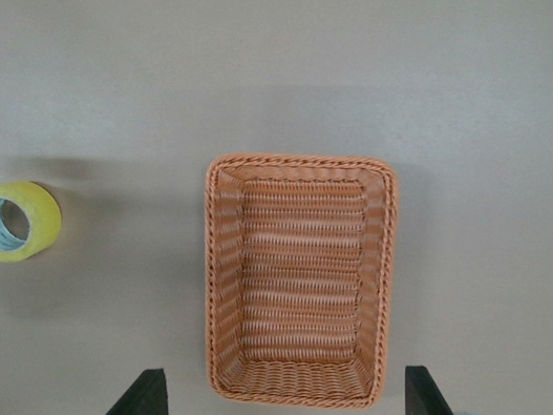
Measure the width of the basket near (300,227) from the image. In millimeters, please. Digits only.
241
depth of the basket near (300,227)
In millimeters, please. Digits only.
578
